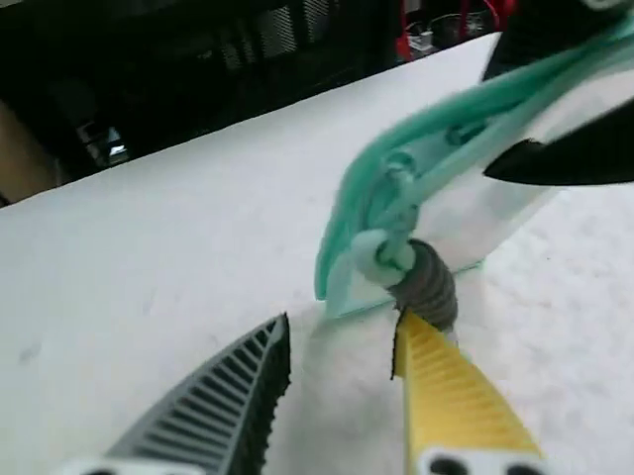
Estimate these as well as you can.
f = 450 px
Operator: Which sits further from the lens, point (174, 196) or point (506, 72)?
1) point (506, 72)
2) point (174, 196)
Robot: 2
Operator: Looking at this photo, what's the depth of point (158, 435)?
1) 13.0 centimeters
2) 8.4 centimeters
3) 20.0 centimeters
Robot: 2
Operator: Is point (218, 453) less than 20 centimeters out from the lens?
1) No
2) Yes
Robot: 2
